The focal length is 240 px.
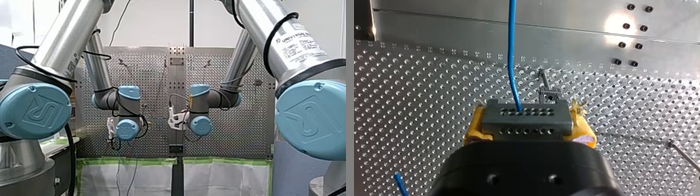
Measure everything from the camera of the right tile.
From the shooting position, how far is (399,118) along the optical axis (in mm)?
465

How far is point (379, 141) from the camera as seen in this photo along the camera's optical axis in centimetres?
48.3

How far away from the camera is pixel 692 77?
1.457 ft

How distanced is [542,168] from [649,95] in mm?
445

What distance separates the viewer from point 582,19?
0.406 meters

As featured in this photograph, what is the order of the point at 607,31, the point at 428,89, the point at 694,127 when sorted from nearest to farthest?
the point at 607,31, the point at 428,89, the point at 694,127

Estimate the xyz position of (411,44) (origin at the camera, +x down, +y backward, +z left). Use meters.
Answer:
(-0.096, -0.416, 0.194)

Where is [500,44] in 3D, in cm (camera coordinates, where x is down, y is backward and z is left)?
(-9.7, -41.8, 4.4)

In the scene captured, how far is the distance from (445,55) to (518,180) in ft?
1.282

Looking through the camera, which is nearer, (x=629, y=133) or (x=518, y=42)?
(x=518, y=42)

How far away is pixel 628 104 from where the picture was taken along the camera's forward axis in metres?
0.462

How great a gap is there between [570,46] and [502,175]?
376 mm

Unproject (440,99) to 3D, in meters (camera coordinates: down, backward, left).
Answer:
(-0.003, -0.453, 0.158)

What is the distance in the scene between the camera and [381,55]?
422 mm

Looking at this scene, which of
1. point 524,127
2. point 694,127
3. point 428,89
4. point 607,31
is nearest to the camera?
point 524,127

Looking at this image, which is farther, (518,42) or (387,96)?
(387,96)

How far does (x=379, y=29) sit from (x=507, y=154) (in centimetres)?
42.4

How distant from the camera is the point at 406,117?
0.467m

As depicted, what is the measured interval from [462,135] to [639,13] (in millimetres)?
385

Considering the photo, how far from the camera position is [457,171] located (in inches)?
3.00

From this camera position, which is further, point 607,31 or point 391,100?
point 391,100

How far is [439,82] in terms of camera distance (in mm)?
441

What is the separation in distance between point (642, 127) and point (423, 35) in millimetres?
437
